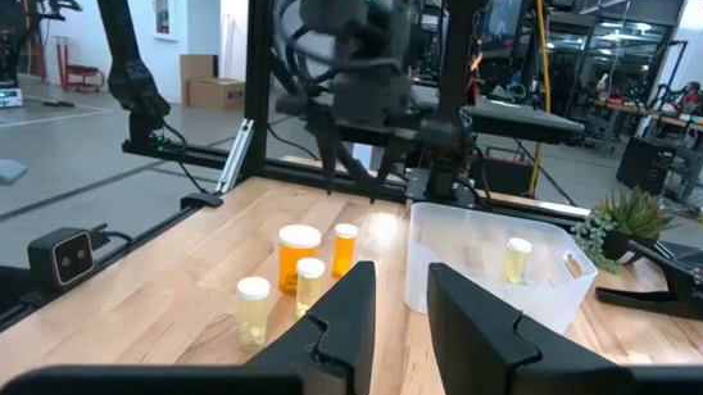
- point (598,299) camera depth (meters): 0.52
- point (134,278) camera depth (meters): 0.44
- point (218,98) camera depth (meters): 4.93
- point (68,207) camera depth (meters): 2.34
- point (173,330) camera depth (meters): 0.38
